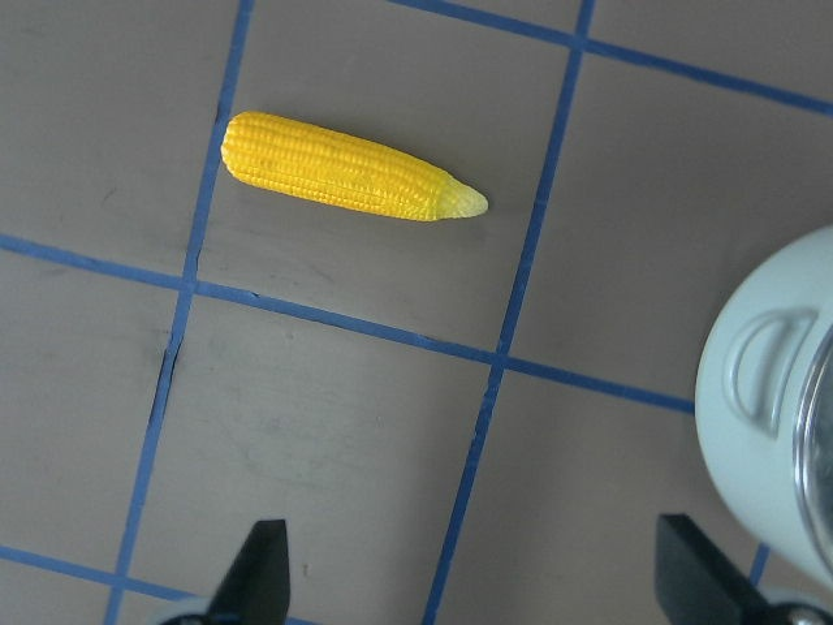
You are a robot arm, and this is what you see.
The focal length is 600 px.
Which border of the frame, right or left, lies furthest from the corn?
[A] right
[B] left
[A]
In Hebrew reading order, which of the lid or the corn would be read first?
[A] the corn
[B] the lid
[B]
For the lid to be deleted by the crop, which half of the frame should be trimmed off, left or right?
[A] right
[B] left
[A]
